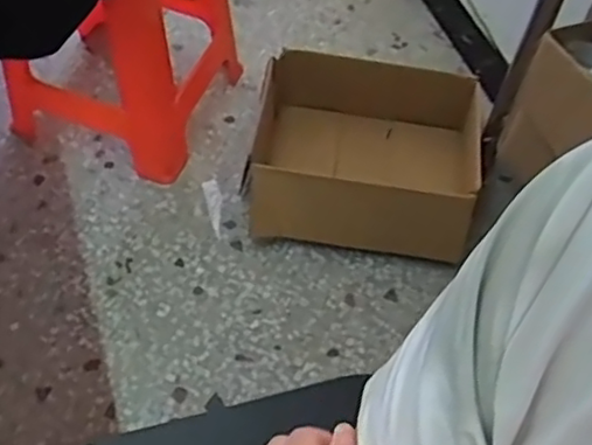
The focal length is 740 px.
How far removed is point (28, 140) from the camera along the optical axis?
1.51m

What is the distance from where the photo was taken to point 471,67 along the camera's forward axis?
1.62 meters

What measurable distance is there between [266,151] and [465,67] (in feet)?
1.64

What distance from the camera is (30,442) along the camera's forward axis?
1.13m

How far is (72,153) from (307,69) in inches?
19.35

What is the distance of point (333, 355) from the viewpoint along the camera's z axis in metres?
1.24

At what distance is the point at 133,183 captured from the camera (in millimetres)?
1419

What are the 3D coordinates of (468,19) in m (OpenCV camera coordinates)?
(0.372, -0.437, 1.587)

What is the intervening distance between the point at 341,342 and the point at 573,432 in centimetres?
100.9

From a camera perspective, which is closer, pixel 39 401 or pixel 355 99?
pixel 39 401

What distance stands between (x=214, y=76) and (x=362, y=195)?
52.6 centimetres

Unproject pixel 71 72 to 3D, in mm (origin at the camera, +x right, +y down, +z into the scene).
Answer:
(-475, -317, 1549)

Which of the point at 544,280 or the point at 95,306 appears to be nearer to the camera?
the point at 544,280

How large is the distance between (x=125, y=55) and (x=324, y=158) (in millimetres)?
444

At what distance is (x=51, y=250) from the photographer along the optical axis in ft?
4.35

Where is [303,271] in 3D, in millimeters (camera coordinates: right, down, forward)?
(12, 88, 1322)

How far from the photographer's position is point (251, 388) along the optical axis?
1.19 meters

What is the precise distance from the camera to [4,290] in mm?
1234

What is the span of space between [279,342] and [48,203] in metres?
0.53

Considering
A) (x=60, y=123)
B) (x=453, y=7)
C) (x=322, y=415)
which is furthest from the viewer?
(x=453, y=7)

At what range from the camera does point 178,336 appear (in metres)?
1.25

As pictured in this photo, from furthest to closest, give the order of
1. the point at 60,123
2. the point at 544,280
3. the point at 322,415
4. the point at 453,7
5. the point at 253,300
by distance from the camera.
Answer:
the point at 453,7, the point at 60,123, the point at 253,300, the point at 322,415, the point at 544,280

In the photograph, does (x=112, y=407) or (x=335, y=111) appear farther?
(x=335, y=111)
